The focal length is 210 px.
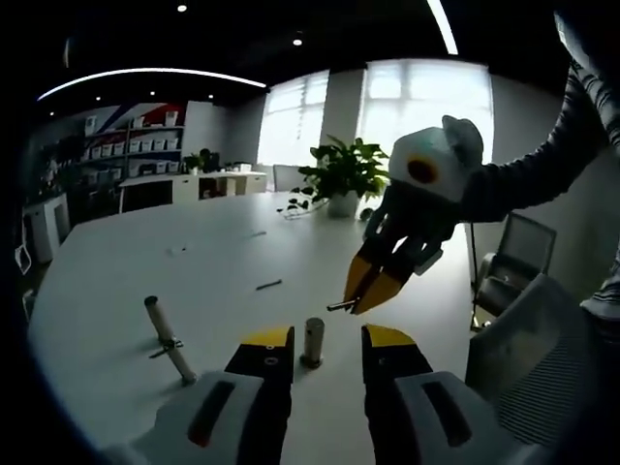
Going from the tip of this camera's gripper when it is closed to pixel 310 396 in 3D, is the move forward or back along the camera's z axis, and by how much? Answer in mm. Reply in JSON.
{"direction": "forward", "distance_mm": 47}

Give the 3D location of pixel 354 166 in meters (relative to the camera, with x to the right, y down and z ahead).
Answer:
(0.125, -0.292, 0.809)

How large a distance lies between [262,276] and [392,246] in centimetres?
26.7

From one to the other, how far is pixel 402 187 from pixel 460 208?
60 millimetres

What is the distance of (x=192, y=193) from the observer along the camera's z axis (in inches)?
90.68

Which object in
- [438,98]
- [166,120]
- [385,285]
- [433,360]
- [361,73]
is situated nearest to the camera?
[385,285]

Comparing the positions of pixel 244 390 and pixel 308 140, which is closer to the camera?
pixel 244 390

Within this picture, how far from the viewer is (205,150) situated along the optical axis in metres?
3.243

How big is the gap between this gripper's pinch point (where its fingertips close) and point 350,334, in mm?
165

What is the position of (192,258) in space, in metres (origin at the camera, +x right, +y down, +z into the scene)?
(-0.291, 0.047, 0.386)

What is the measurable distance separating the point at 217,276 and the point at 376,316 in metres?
0.290

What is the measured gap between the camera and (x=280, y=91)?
3432 mm

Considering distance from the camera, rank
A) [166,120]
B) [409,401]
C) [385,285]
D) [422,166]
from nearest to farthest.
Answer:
[409,401] → [422,166] → [385,285] → [166,120]

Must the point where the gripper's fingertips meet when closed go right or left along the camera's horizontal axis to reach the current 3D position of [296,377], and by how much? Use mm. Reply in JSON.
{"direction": "left", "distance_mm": 33}

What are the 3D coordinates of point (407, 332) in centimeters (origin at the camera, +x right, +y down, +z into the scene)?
(12.5, 14.4, 26.6)

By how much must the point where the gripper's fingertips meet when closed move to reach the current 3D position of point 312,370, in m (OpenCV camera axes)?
(-0.016, 0.092, 0.081)

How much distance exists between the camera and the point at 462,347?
22.7 cm

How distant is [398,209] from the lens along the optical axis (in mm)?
189

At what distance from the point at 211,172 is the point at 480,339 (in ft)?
11.969

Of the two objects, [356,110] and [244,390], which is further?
[356,110]

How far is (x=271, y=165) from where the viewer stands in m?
3.864

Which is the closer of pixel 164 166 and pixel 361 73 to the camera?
pixel 361 73

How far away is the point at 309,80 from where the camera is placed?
9.744ft

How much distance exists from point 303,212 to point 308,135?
2.859 m

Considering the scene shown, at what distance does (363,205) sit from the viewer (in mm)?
1042

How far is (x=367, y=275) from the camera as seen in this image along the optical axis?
0.578 ft

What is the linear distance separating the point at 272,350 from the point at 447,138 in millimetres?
186
